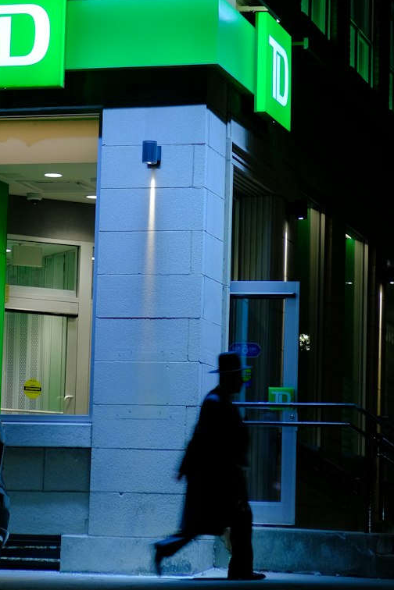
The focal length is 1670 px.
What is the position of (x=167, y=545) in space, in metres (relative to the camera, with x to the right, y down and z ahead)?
(-0.23, 1.95, 13.04)

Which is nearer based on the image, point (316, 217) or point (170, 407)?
point (170, 407)

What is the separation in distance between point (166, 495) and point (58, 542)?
1.22 meters

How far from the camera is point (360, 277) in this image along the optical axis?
953 inches

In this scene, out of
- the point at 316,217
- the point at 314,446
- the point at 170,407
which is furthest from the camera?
the point at 316,217

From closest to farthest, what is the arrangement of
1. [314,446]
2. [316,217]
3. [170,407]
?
[170,407] → [314,446] → [316,217]

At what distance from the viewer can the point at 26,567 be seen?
617 inches

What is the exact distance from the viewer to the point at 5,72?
52.2 ft

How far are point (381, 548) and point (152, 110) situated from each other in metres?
4.66

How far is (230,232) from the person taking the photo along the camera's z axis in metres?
16.7

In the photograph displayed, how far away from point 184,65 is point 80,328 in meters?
3.28

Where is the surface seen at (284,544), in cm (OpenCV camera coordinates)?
(82, 233, 1573)

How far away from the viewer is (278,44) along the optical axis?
56.9 ft

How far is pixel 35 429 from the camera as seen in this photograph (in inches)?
634

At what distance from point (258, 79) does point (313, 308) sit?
16.9ft

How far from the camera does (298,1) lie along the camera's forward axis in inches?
778

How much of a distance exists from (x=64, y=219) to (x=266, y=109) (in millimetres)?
2587

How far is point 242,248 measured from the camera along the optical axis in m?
18.6

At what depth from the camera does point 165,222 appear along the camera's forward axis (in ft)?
51.9

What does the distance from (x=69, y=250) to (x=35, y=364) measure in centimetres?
129

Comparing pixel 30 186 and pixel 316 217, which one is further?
pixel 316 217

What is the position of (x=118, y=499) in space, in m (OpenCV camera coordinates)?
(-0.73, 1.90, 15.62)
